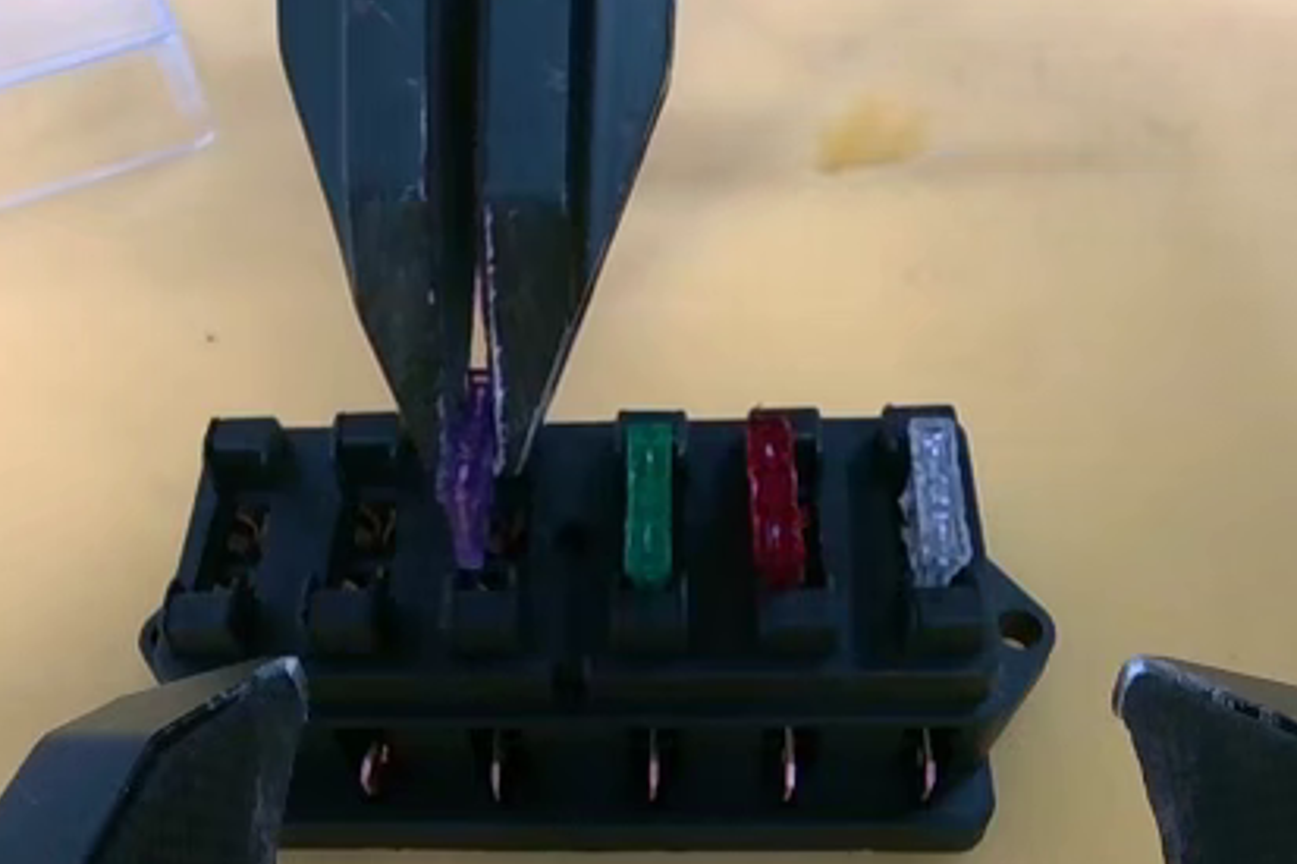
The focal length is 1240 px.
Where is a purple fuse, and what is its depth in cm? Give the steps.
Position in the image: (466, 463)
Opposite edges: (467, 384), (467, 570)
Apparent size = 570 − 384 = 186 px
True size ≈ 1.9 cm
Distance = focal length × true size ÷ apparent size = 1240 × 1.9 ÷ 186 = 12.7 cm
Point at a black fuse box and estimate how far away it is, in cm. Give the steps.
Position in the image: (538, 699)
Opposite edges: (146, 628), (1053, 628)
Apparent size = 1053 − 146 = 907 px
True size ≈ 10.2 cm
Distance = focal length × true size ÷ apparent size = 1240 × 10.2 ÷ 907 = 13.9 cm
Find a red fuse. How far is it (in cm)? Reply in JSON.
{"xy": [767, 438], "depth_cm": 13.0}
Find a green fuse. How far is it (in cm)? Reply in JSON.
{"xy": [648, 444], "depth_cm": 13.1}
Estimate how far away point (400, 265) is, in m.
0.115
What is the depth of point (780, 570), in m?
0.125
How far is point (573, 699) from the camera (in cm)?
12.8
